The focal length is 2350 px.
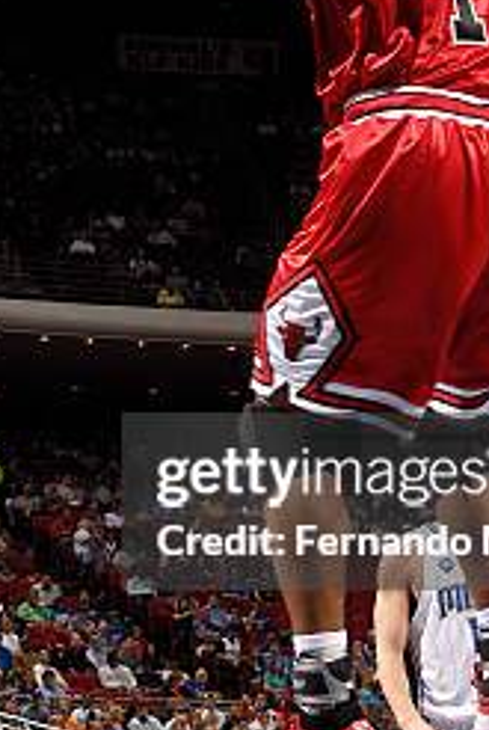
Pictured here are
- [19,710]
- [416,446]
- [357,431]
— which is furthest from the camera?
[19,710]

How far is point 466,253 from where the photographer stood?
4.48 meters

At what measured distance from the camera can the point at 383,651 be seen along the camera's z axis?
761 centimetres

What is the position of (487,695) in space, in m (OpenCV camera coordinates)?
(0.50, 0.67, 4.85)

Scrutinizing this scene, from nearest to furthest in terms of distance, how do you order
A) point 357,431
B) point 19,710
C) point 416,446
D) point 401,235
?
point 401,235
point 357,431
point 416,446
point 19,710

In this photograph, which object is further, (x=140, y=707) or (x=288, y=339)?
(x=140, y=707)

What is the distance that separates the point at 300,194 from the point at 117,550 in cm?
532

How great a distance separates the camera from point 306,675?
4.64 metres

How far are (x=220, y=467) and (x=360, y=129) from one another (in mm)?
21827

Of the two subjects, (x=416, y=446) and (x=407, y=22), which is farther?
(x=416, y=446)

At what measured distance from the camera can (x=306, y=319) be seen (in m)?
4.50

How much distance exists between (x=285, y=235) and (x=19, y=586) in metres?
6.54

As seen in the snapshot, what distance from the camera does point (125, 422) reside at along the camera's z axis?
98.3ft

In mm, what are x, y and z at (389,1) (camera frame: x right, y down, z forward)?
(284, -709, 4561)

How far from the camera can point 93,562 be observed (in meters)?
25.6

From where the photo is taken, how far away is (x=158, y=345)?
27152mm

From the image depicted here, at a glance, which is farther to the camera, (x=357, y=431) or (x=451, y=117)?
(x=357, y=431)

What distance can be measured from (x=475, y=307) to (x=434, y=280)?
21 centimetres

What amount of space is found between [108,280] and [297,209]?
9.72ft

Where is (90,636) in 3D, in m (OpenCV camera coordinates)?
(-1.51, 2.65, 23.33)

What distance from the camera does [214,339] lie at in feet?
86.9

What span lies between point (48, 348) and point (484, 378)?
23004 millimetres

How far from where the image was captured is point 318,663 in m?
4.63
